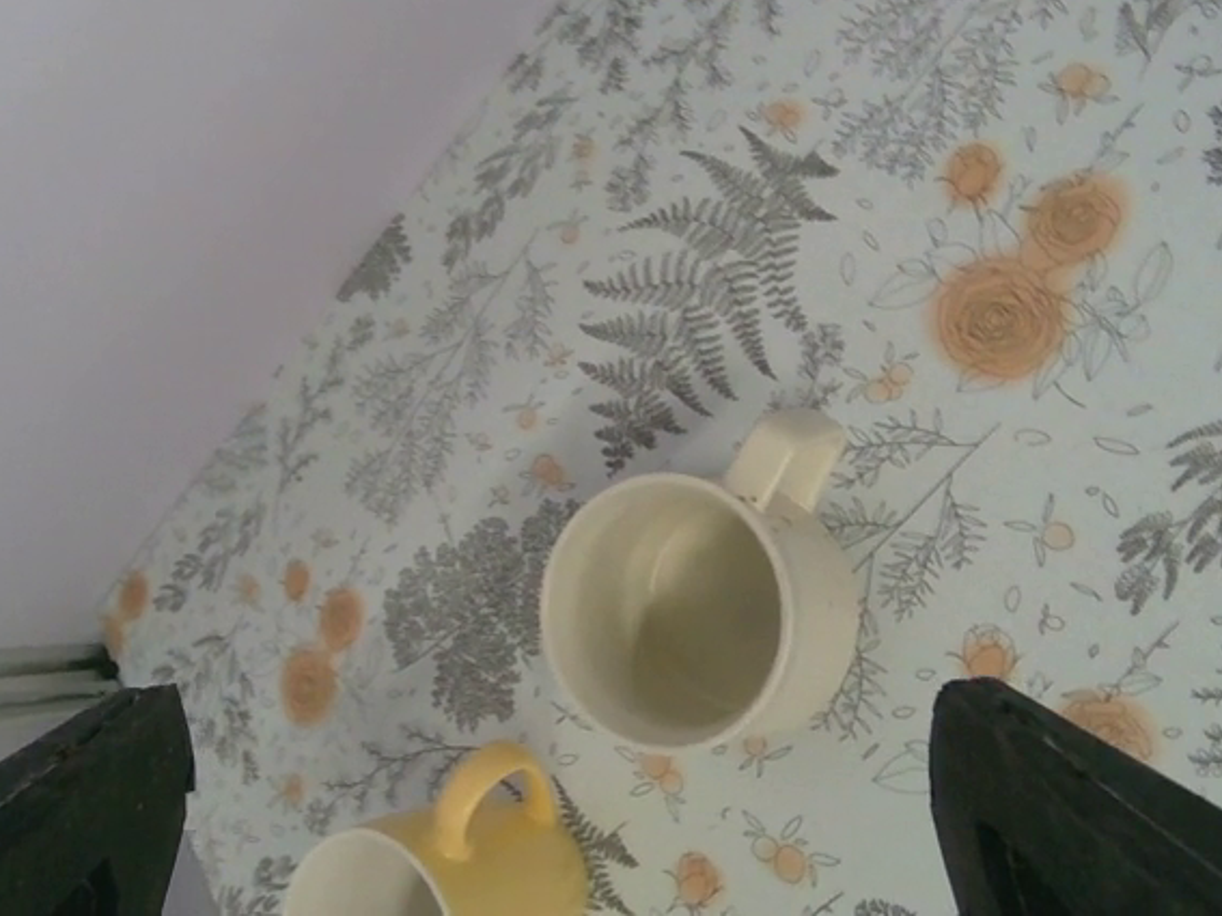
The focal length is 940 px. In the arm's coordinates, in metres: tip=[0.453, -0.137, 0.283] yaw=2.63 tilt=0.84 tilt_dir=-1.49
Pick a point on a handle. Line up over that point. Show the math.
Handle: pixel (796, 442)
Going straight down, the gripper lands at: (978, 648)
Offset right in the picture ≈ -0.039 m
Offset up in the picture ≈ 0.066 m
Picture right, in the arm's axes = (cos(yaw), sin(yaw)) = (cos(2.63), sin(2.63)) = (-0.872, 0.490)
Picture up, in the arm's axes = (-sin(yaw), cos(yaw)) = (-0.490, -0.872)
Move = offset right * picture right + offset up * picture up = -0.039 * (-0.872, 0.490) + 0.066 * (-0.490, -0.872) = (0.002, -0.077) m
Target = tip + move = (0.453, -0.137) + (0.002, -0.077) = (0.455, -0.214) m
Distance to move = sqrt(0.002^2 + (-0.077)^2) = 0.077 m
Already lined up (within 0.02 m)? 0.077 >= 0.02, so no
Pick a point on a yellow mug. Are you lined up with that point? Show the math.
Yellow mug: pixel (473, 856)
Going straight down, the gripper lands at: (978, 648)
Offset right in the picture ≈ -0.155 m
Offset up in the picture ≈ -0.069 m
Picture right, in the arm's axes = (cos(yaw), sin(yaw)) = (cos(2.63), sin(2.63)) = (-0.872, 0.490)
Picture up, in the arm's axes = (-sin(yaw), cos(yaw)) = (-0.490, -0.872)
Move = offset right * picture right + offset up * picture up = -0.155 * (-0.872, 0.490) + (-0.069) * (-0.490, -0.872) = (0.169, -0.016) m
Target = tip + move = (0.453, -0.137) + (0.169, -0.016) = (0.622, -0.153) m
Distance to move = sqrt(0.169^2 + (-0.016)^2) = 0.170 m
Lined up (within 0.02 m)? 0.170 >= 0.02, so no
